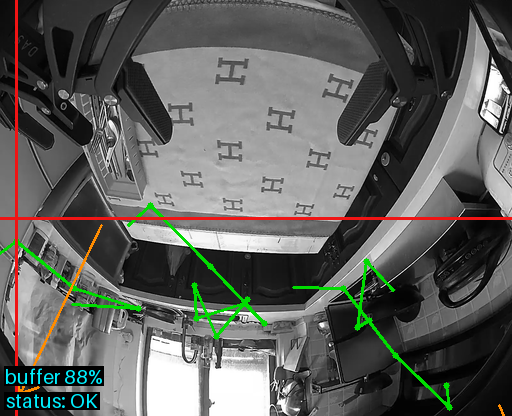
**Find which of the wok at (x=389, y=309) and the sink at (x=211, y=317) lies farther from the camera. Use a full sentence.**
Of the wok at (x=389, y=309) and the sink at (x=211, y=317), the one farther from the camera is the sink.

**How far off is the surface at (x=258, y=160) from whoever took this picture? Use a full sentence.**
Measured from the camera, the surface at (x=258, y=160) is 0.38 metres away.

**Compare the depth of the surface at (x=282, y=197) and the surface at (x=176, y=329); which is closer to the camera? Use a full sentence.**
Of the surface at (x=282, y=197) and the surface at (x=176, y=329), the one in front from the camera's view is the surface at (x=282, y=197).

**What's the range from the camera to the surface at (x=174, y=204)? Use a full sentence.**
The surface at (x=174, y=204) lies at roughly 0.47 metres from the camera.

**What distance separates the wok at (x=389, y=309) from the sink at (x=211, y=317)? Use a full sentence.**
The estimated distance from the sink at (x=211, y=317) to the wok at (x=389, y=309) is 1.07 metres.

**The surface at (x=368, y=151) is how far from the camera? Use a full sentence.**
The surface at (x=368, y=151) has a depth from the camera of 0.35 metres.

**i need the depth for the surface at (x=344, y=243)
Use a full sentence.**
Looking through the camera, the surface at (x=344, y=243) is about 0.66 metres away.

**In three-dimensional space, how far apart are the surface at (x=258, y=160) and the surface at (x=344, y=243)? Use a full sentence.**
Taking depth into account, the surface at (x=258, y=160) and the surface at (x=344, y=243) are 0.48 metres apart.

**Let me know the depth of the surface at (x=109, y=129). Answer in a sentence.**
The distance from the camera to the surface at (x=109, y=129) comes out to 0.29 metres.

